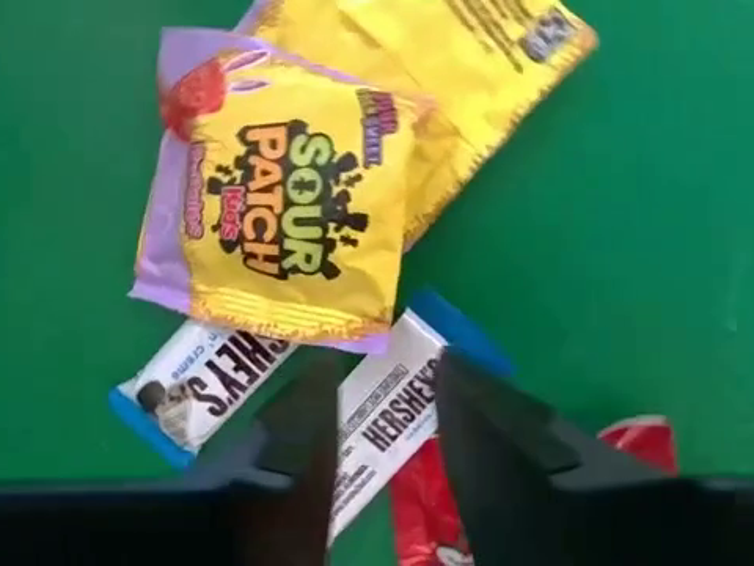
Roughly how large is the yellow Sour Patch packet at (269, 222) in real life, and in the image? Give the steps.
Real span ≈ 6.6 cm
Edges: (252, 330), (296, 59)
Span in the image = √((296 − 252)² + (330 − 59)²) = 275 px
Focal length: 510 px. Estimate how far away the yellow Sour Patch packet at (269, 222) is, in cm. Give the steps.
Depth = focal length × real span ÷ span in the image = 510 × 6.6 ÷ 275 = 12.2 cm
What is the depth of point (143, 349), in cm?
14.8
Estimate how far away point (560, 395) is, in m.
0.140
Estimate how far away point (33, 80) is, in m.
0.141
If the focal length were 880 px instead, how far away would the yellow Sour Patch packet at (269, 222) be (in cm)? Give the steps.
Depth = focal length × real span ÷ span in the image = 880 × 6.6 ÷ 275 = 21.1 cm
